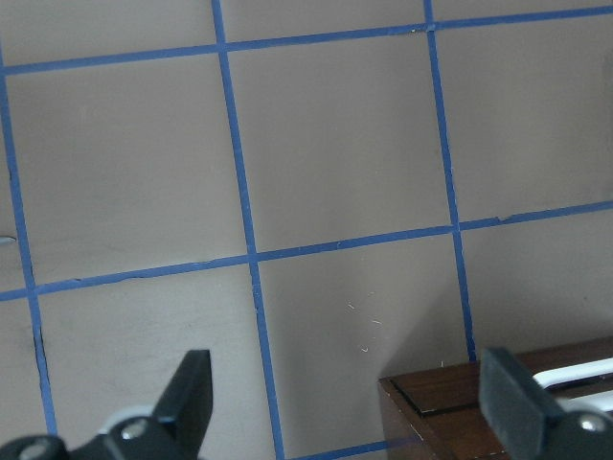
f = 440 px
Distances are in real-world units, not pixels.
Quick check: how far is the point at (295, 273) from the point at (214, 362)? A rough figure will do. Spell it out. thirteen centimetres
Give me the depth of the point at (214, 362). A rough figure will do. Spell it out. forty-nine centimetres
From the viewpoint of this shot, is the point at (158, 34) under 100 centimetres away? yes
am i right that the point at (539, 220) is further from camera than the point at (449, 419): yes
